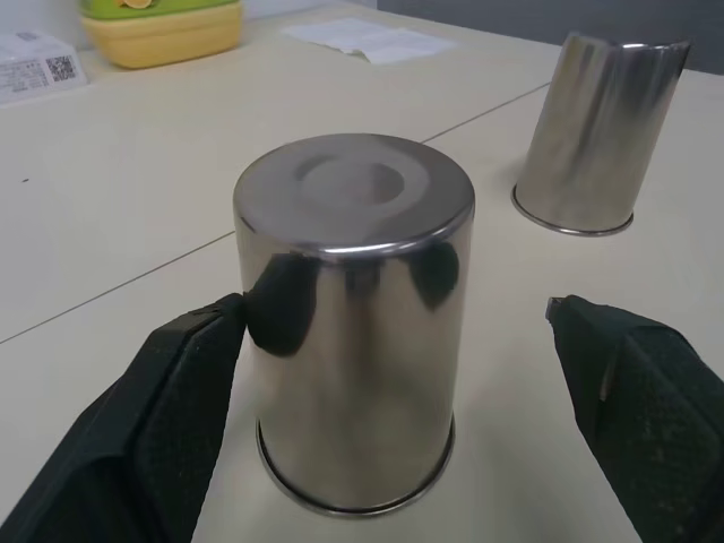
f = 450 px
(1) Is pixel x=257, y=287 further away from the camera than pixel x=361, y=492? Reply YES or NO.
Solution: NO
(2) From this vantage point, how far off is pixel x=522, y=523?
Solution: roughly 0.109 m
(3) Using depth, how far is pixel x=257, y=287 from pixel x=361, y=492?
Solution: roughly 0.060 m
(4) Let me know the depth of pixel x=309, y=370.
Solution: roughly 0.091 m
